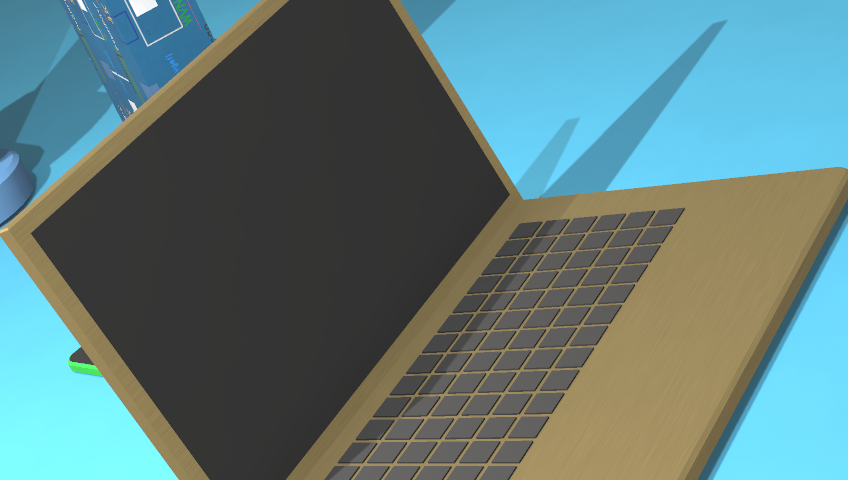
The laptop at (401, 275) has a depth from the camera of 39.3 inches.
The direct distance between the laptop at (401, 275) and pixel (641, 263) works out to 5.3 inches.
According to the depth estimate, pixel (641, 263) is 38.1 inches from the camera.
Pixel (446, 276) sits 40.5 inches from the camera.
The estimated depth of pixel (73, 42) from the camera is 74.8 inches.
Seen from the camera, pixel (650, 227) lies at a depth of 39.4 inches.
